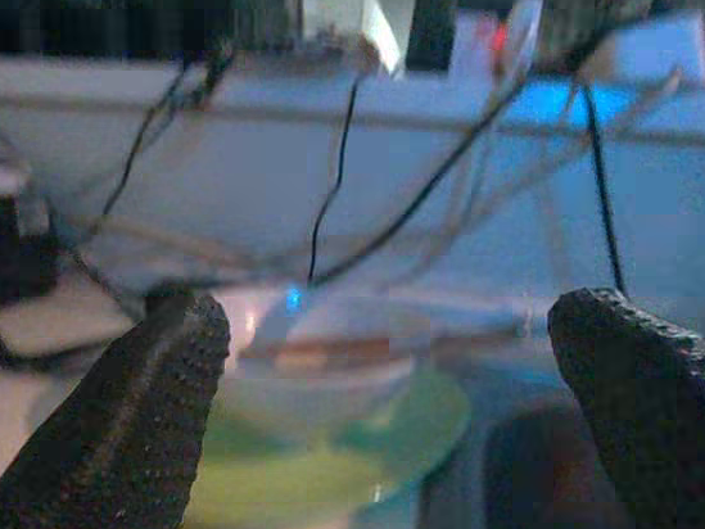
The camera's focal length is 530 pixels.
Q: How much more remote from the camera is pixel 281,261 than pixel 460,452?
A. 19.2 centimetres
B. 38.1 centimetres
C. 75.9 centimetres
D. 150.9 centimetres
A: A
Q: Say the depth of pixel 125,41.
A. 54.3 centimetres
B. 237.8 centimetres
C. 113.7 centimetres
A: A
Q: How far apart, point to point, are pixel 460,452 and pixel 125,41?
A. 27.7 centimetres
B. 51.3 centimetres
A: B
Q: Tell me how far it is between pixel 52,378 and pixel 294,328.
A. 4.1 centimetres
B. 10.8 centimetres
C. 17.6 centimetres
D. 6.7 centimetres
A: C
